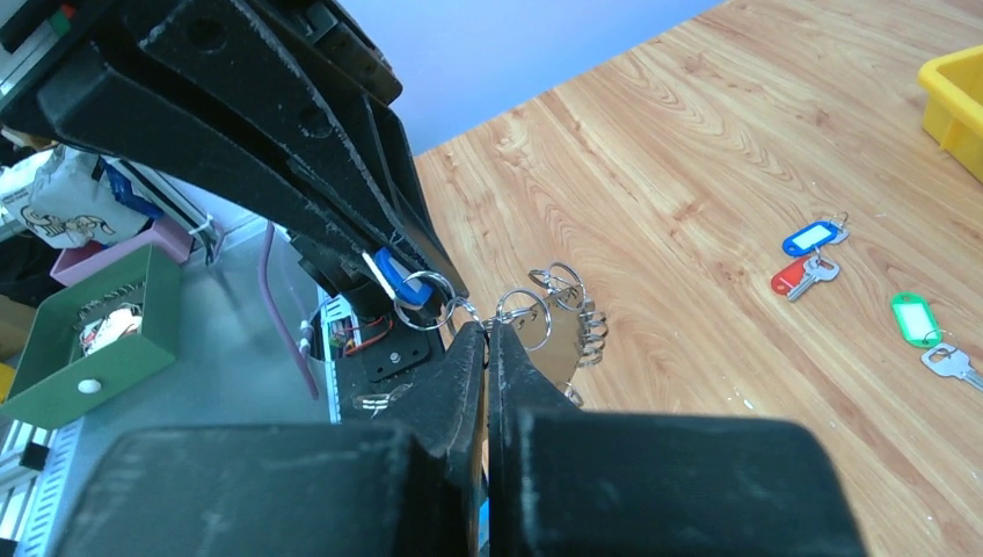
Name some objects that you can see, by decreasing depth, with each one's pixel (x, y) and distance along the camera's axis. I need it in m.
1. pink plastic bin: [73, 266]; 0.719 m
2. white plastic bag: [63, 195]; 0.644 m
3. green box: [52, 385]; 0.581 m
4. red key tag: [784, 281]; 0.425 m
5. silver key: [817, 268]; 0.422 m
6. green key tag: [916, 322]; 0.369 m
7. silver key: [947, 360]; 0.350 m

